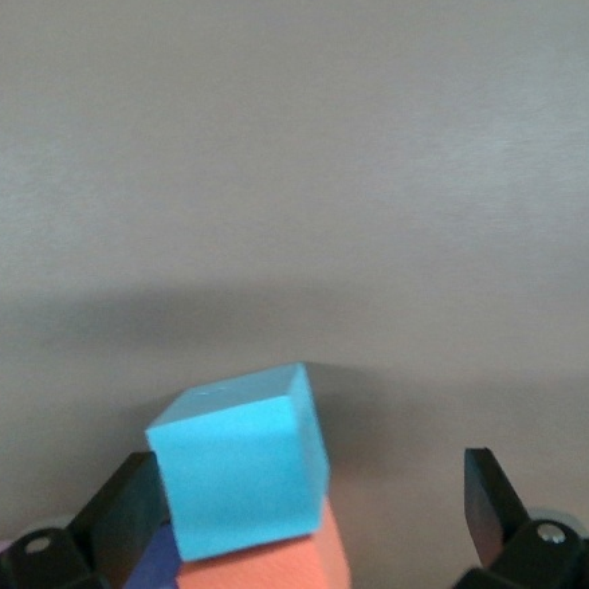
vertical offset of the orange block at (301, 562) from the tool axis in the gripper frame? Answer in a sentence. The gripper's vertical error to the orange block at (301, 562), expressed in its own frame, is 2.5 inches down.
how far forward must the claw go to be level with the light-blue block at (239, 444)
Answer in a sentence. The fingertips would come level with the light-blue block at (239, 444) after a forward move of 1.6 inches.
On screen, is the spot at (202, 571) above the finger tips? No.
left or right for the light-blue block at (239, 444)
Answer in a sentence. The light-blue block at (239, 444) lies to the gripper's left.
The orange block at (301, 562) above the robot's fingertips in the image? No.
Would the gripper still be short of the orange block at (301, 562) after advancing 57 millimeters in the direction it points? No.
